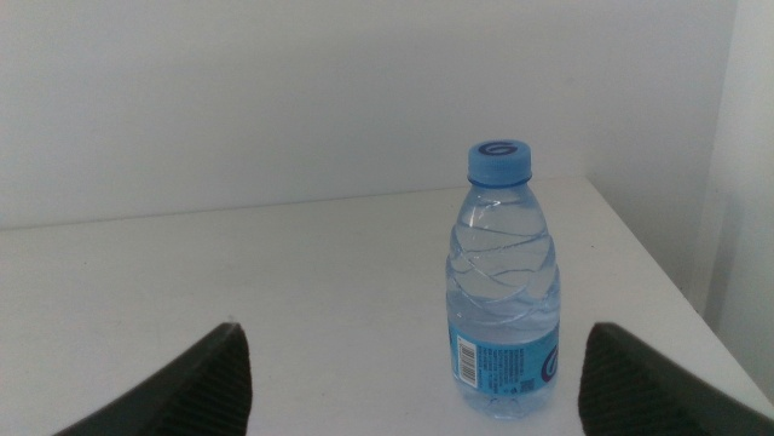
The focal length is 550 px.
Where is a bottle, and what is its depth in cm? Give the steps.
Location: (504, 285)
Opposite edges: (446, 279), (559, 279)
Span in the image = 559 - 446 = 113 px
True span: about 5.9 cm
Distance = focal length * true span / span in the image = 550 * 5.9 / 113 = 28.7 cm
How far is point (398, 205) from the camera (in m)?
0.62
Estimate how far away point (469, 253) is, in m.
0.28
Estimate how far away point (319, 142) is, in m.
0.62
